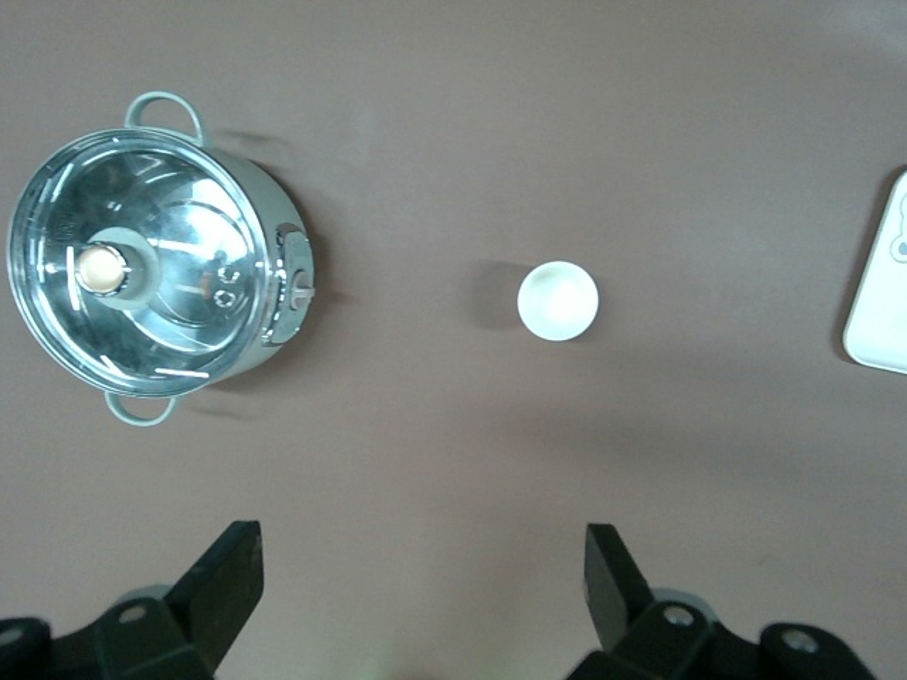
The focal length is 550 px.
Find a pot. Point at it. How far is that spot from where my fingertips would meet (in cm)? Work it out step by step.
Where the fingertips would meet: pixel (423, 553), depth ~ 16.4 cm
Pot: pixel (203, 255), depth ~ 57.2 cm
Forward = object depth - fingertip depth = 57.2 - 16.4 = 40.8 cm
Right of the fingertips ~ -25.6 cm
Down from the fingertips ~ -15.7 cm
Distance = sqrt(forward**2 + right**2 + down**2) = sqrt(40.8**2 + (-25.6)**2 + (-15.7)**2) = 50.7 cm
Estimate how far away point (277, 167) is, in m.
0.60
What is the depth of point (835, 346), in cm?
61.2
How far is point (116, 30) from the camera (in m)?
0.59
